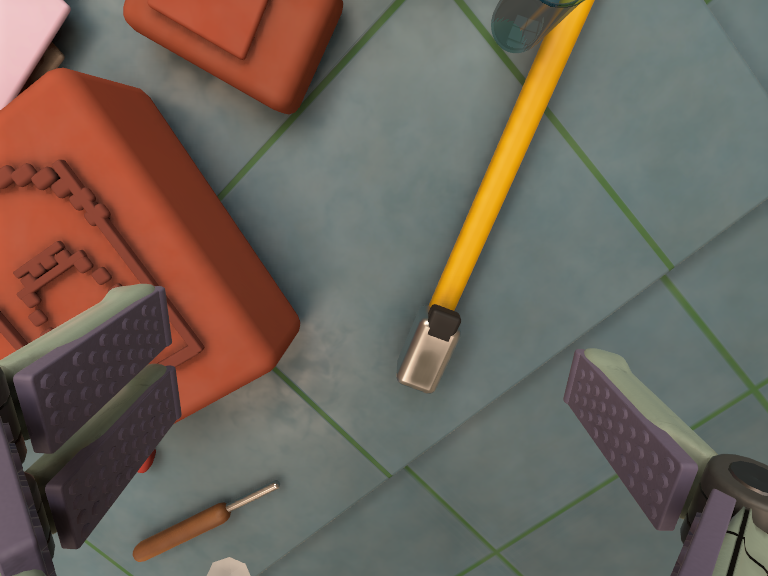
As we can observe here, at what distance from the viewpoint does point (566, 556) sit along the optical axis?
2.250 ft

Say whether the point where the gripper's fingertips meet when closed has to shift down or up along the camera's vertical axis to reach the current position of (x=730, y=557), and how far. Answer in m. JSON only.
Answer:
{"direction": "down", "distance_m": 0.018}

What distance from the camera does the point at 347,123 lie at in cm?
47.3

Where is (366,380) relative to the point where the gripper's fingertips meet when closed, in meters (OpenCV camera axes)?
(-0.020, 0.099, 0.431)

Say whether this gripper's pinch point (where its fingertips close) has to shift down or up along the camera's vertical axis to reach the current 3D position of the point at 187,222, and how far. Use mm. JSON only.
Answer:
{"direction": "up", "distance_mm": 86}

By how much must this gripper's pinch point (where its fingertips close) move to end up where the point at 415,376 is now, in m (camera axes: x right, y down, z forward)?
(0.039, 0.077, 0.353)

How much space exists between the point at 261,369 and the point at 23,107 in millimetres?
305

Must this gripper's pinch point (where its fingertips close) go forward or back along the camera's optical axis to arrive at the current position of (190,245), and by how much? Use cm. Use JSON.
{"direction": "forward", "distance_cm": 26.6}

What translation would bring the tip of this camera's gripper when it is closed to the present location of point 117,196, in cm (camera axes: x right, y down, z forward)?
(-23.4, -10.5, 24.8)

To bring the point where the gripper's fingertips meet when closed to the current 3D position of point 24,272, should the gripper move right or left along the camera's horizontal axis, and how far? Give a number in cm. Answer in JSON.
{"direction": "left", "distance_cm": 33.2}

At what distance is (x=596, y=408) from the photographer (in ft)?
0.378

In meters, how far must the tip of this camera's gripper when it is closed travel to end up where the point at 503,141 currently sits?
0.383

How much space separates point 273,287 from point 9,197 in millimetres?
253

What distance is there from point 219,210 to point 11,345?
245 mm

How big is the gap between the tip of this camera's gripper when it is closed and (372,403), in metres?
0.460

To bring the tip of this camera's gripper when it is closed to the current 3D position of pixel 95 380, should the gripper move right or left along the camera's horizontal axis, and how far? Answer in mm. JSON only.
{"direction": "left", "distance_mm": 61}

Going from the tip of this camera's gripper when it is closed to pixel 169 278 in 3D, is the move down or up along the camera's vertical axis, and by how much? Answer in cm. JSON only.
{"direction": "up", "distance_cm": 3.2}

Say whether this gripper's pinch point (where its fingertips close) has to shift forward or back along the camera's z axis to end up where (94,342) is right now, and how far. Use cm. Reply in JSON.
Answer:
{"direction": "back", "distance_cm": 3.7}

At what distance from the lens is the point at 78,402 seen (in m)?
0.090

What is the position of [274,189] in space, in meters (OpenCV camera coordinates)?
(-0.128, -0.115, 0.498)
